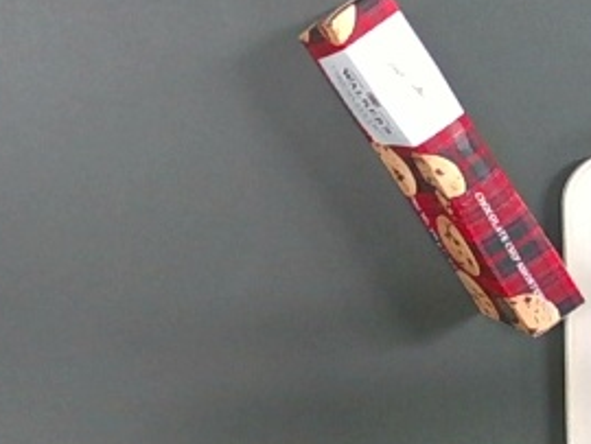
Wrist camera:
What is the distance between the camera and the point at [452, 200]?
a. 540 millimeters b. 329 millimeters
a
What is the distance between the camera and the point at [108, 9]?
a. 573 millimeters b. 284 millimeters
a
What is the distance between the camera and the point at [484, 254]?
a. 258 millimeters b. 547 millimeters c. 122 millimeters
b
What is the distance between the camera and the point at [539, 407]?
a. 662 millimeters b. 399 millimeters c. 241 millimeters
a
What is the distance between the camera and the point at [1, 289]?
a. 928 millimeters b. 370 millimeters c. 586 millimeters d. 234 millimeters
c
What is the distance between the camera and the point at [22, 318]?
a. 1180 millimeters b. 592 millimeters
b
